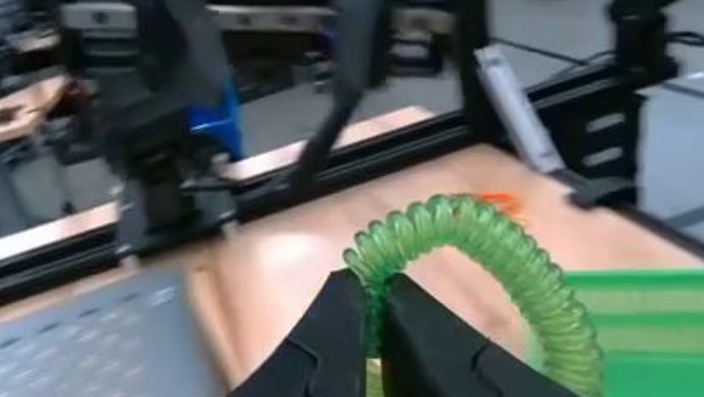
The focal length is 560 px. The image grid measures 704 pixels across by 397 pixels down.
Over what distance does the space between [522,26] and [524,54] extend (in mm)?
676

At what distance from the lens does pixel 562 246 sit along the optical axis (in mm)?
459

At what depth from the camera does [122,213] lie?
0.618 meters

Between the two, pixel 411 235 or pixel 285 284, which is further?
pixel 285 284

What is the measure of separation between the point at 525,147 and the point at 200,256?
0.352 meters

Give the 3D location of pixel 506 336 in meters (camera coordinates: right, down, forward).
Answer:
(0.103, 0.092, 0.381)

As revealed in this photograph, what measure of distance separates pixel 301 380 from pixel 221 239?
21.03 inches

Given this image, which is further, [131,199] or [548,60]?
[548,60]

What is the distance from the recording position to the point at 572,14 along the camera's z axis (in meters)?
4.305

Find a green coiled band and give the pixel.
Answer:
[491, 258]

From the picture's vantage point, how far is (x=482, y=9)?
0.600 metres

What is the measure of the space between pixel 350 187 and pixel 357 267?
52.8 centimetres

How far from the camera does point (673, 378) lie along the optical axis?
0.326 metres

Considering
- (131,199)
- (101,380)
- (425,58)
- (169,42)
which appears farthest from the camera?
(131,199)

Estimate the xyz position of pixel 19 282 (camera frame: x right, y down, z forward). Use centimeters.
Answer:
(-33.6, 8.5, 54.8)

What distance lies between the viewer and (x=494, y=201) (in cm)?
54.2

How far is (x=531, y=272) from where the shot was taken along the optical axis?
0.101m

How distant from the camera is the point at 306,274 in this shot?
0.496m
